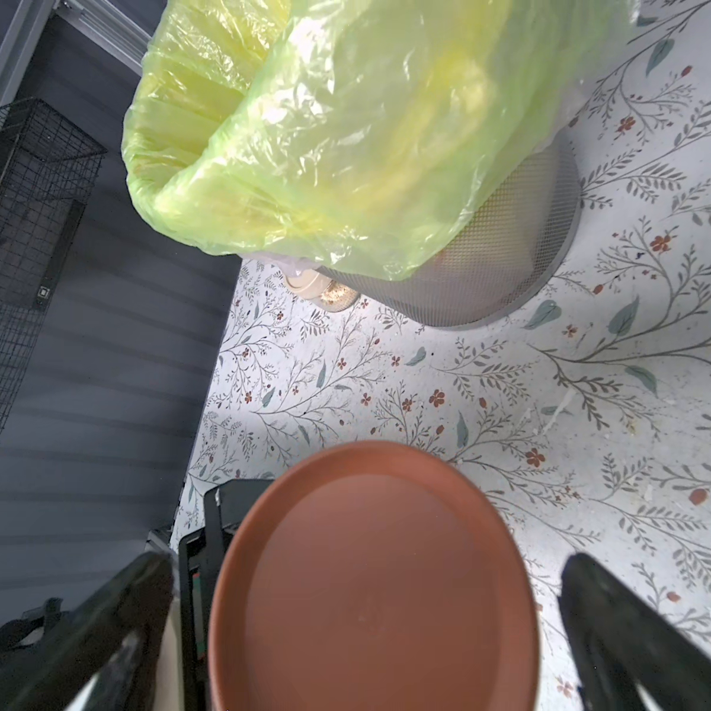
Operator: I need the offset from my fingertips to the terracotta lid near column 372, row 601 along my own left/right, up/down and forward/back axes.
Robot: 0.0 cm right, 0.9 cm down and 0.0 cm forward
